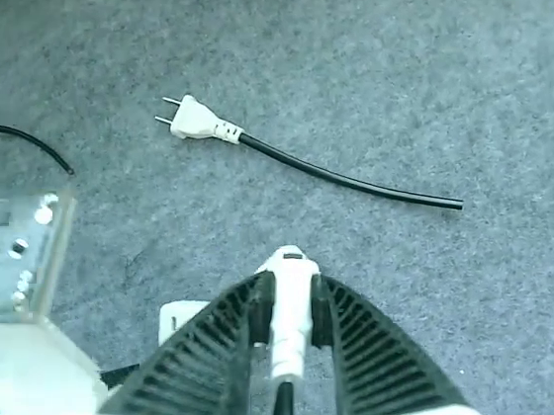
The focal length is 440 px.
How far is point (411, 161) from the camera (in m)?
0.253
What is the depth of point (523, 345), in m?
0.236
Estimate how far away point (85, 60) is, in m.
0.279
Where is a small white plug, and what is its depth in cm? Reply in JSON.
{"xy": [193, 121], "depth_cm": 25.6}
